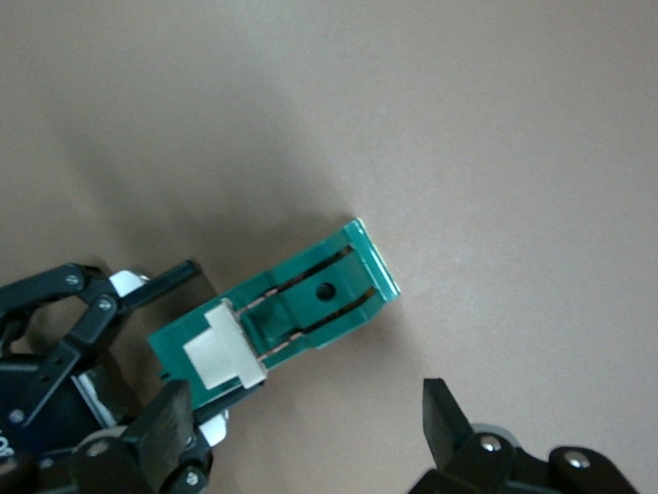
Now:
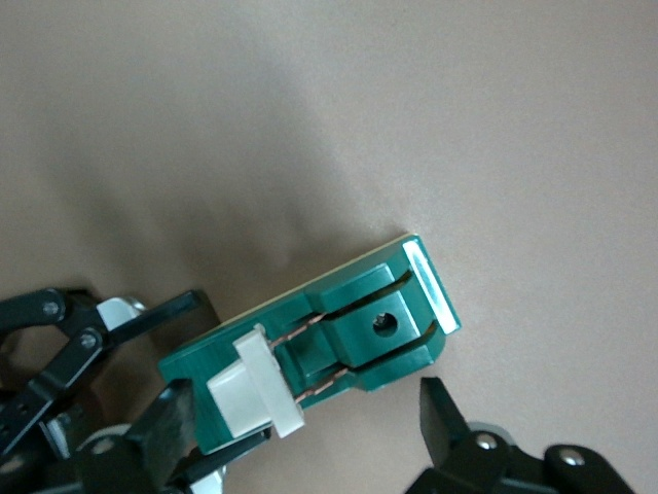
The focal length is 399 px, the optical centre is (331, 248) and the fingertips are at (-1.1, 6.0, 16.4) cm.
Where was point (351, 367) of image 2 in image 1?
[302, 329]
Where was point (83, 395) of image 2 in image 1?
[104, 357]
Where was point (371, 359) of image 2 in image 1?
[316, 322]
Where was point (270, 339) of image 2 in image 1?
[236, 309]
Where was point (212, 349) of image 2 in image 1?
[191, 321]
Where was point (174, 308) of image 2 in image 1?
[174, 276]
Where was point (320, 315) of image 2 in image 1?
[276, 288]
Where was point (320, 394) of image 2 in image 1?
[279, 353]
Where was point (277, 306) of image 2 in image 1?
[245, 282]
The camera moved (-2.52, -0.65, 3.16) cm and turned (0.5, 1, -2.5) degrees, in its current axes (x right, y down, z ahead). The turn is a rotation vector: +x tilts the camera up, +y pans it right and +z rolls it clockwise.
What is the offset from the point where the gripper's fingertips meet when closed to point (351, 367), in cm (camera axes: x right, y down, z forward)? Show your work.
In image 1: (302, 329)
Lens distortion: small
Corrected for the turn = (302, 329) rotated by (-0.5, -1, 2.5) degrees = (291, 331)
Parallax in x = 291 - 351 = -60 px
Pixels from centre = 291 - 331 = -40 px
Depth = (focal length * move right - pixels from centre * move ahead) / parallax = (399 * (-2.52) - (-40) * 3.16) / (-60) = (-1005.48 - (-126.4)) / (-60) = -879.08 / (-60) = 14.7 cm
Right of the camera = (x - centre x) * depth / focal length = (351 - 331) * 14.7 / 399 = 0.7 cm
Down from the camera = (y - centre y) * depth / focal length = (367 - 248) * 14.7 / 399 = 4.4 cm
From the fingertips = (right, down, depth) - fingertips = (0.7, 4.4, 14.7) - (-1.1, 6.0, 16.4) = (1.8, -1.6, -1.7) cm
Would closing now pinch that exact spot? maybe
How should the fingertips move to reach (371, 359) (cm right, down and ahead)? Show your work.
In image 1: (316, 322)
Lens distortion: small
Corrected for the turn = (316, 322) rotated by (-0.5, -1, 2.5) degrees = (306, 325)
Parallax in x = 306 - 371 = -65 px
Pixels from centre = 306 - 331 = -25 px
Depth = (focal length * move right - pixels from centre * move ahead) / parallax = (399 * (-2.52) - (-25) * 3.16) / (-65) = (-1005.48 - (-79)) / (-65) = -926.48 / (-65) = 14.3 cm
Right of the camera = (x - centre x) * depth / focal length = (371 - 331) * 14.3 / 399 = 1.4 cm
Down from the camera = (y - centre y) * depth / focal length = (359 - 248) * 14.3 / 399 = 4.0 cm
From the fingertips = (right, down, depth) - fingertips = (1.4, 4.0, 14.3) - (-1.1, 6.0, 16.4) = (2.5, -2.0, -2.1) cm
Would closing now pinch that exact spot? no
